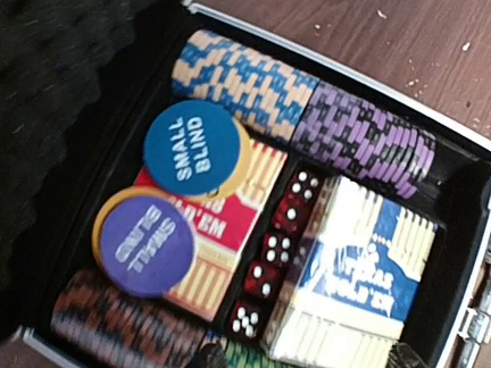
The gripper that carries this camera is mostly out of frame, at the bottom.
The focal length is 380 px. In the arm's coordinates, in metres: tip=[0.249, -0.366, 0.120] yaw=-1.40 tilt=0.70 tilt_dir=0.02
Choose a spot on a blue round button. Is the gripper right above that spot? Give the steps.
Blue round button: pixel (192, 148)
Spot straight below the gripper: (285, 325)
Offset right in the picture ≈ -0.046 m
Offset up in the picture ≈ 0.082 m
Picture right, in the arm's axes = (cos(yaw), sin(yaw)) = (cos(-1.40), sin(-1.40)) = (0.170, -0.985)
Picture up, in the arm's axes = (-sin(yaw), cos(yaw)) = (0.985, 0.170)
Move = offset right × picture right + offset up × picture up = -0.046 × (0.170, -0.985) + 0.082 × (0.985, 0.170) = (0.073, 0.059) m
Target = tip + move = (0.249, -0.366) + (0.073, 0.059) = (0.322, -0.307) m
Length of the move = √(0.073² + 0.059²) = 0.094 m
Lined up (within 0.02 m)? 0.094 ≥ 0.02, so no
